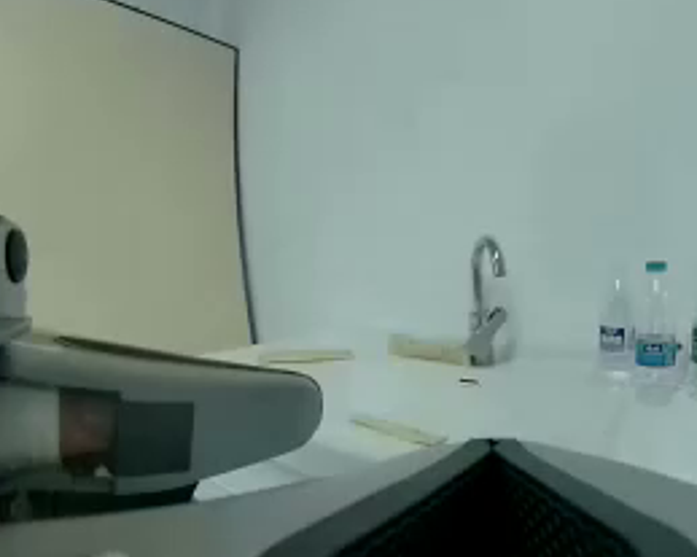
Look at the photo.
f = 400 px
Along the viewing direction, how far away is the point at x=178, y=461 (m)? 0.11 metres.
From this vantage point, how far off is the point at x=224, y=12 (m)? 1.52 metres.
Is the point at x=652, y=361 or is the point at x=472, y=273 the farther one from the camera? The point at x=472, y=273.
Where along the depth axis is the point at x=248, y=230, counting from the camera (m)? 1.44 metres.
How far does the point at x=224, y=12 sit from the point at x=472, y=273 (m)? 1.49 metres.
